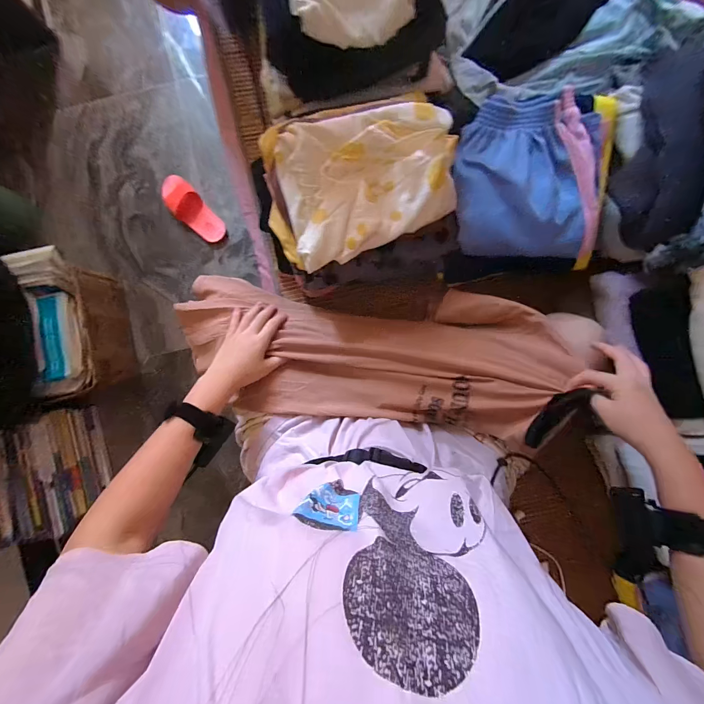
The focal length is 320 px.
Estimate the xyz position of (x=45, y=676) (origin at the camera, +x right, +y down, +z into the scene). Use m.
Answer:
(-0.163, 0.173, 0.169)

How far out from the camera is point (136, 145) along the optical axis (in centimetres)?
97.8

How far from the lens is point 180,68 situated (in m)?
0.94

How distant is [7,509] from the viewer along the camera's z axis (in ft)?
2.37

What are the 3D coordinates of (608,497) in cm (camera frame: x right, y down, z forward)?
(47.1, 26.6, 58.1)

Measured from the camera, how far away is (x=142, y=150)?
97.5 centimetres

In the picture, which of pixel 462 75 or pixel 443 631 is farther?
pixel 462 75

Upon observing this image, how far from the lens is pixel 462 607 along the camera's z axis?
0.19m

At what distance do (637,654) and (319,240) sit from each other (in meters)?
0.49

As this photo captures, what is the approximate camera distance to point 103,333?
0.89 meters

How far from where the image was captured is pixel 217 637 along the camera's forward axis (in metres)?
0.17

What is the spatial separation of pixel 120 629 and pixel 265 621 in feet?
0.33

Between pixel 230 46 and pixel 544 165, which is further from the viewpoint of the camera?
pixel 230 46

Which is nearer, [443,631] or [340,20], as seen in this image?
[443,631]

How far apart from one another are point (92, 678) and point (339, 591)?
0.455 ft

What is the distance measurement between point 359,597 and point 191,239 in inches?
41.87

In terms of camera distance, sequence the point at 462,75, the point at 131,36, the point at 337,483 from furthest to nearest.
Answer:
the point at 131,36 > the point at 462,75 > the point at 337,483

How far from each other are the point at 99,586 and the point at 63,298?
2.755ft

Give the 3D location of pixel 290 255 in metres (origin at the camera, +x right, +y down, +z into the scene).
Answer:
(-0.093, -0.146, 0.478)

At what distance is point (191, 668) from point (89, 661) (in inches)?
2.74

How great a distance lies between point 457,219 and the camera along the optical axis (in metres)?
0.49

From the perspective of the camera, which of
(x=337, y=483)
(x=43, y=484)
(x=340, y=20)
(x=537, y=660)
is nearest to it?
(x=537, y=660)

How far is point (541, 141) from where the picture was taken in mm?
454
